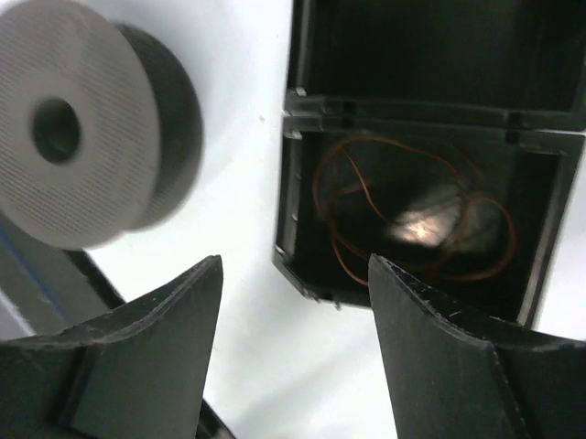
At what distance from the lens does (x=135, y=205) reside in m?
0.282

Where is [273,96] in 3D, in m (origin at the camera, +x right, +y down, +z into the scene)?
(-0.020, -0.105, 0.299)

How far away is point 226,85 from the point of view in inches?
12.14

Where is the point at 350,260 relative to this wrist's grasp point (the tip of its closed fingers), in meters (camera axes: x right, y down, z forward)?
(0.042, 0.013, 0.127)

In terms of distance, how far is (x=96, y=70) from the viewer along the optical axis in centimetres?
26.7

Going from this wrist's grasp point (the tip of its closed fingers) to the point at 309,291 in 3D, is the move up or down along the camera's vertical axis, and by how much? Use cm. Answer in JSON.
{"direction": "down", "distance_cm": 3.0}

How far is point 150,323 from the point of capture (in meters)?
0.080

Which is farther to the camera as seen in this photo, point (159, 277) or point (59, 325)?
point (59, 325)

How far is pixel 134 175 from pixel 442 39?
0.822ft

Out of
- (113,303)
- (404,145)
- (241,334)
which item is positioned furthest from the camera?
(113,303)

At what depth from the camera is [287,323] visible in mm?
341

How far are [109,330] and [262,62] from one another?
27.1 cm

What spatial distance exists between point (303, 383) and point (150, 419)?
0.978 feet

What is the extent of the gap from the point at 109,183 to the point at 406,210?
0.238 m

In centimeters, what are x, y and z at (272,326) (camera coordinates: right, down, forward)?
(-2.4, 10.1, 34.7)

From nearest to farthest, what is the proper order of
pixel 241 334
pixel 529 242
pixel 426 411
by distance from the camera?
pixel 426 411 < pixel 529 242 < pixel 241 334

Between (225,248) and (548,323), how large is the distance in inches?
10.97

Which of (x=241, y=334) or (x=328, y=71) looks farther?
(x=241, y=334)

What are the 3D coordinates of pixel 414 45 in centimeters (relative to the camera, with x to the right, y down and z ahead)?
(8.6, -13.0, 26.0)

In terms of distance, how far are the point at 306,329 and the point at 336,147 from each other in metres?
0.171

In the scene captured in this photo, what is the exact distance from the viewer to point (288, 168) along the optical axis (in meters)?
0.269

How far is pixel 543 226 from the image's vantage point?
19.5cm

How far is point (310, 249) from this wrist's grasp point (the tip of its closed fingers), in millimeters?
136

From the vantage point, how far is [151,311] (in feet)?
0.288

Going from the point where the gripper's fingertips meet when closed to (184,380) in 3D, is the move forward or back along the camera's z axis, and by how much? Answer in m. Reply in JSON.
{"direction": "back", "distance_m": 0.049}

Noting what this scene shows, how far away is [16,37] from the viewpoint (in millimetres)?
280

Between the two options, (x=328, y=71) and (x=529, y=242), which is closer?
(x=529, y=242)
